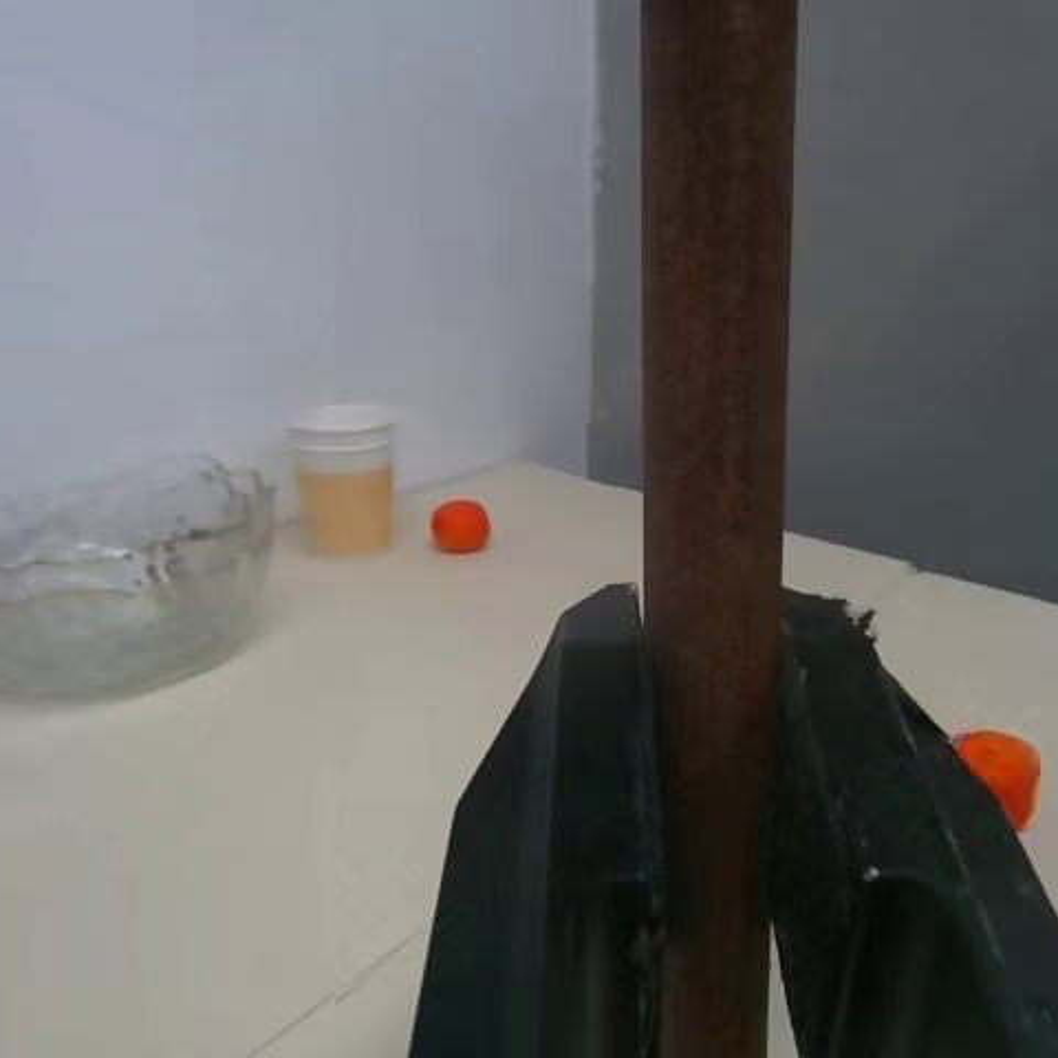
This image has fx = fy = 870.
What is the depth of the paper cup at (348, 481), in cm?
57.7
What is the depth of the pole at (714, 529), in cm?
7.0
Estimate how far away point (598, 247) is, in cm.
90.3
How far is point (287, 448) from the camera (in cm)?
64.9
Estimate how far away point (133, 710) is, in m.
0.413
